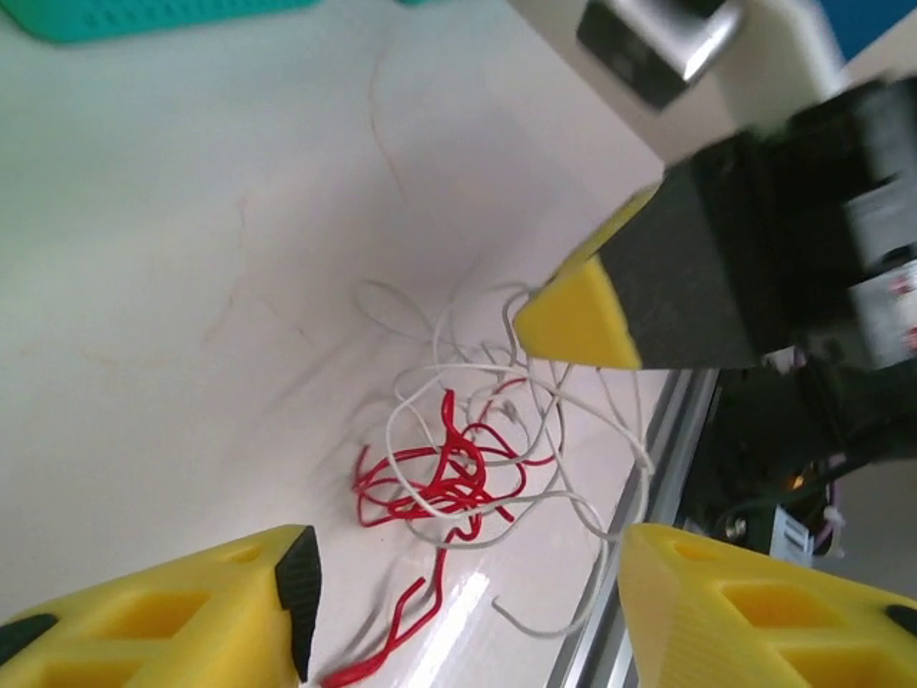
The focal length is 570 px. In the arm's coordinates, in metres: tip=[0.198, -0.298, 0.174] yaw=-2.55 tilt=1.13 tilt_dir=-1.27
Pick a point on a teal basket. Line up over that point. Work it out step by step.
Teal basket: pixel (112, 20)
Spot straight below the gripper: (256, 648)
Offset right in the image ≈ -0.128 m
Offset up in the image ≈ 0.260 m
Image right, in the arm's axes = (cos(yaw), sin(yaw)) = (cos(-2.55), sin(-2.55)) = (-0.830, -0.558)
Image up, in the arm's axes = (-sin(yaw), cos(yaw)) = (0.558, -0.830)
Move = offset right × image right + offset up × image up = -0.128 × (-0.830, -0.558) + 0.260 × (0.558, -0.830) = (0.251, -0.144) m
New position = tip + move = (0.198, -0.298) + (0.251, -0.144) = (0.449, -0.442) m
Length of the move = √(0.251² + (-0.144)²) = 0.289 m
Lined up before moving (within 0.02 m)? 0.289 ≥ 0.02, so no
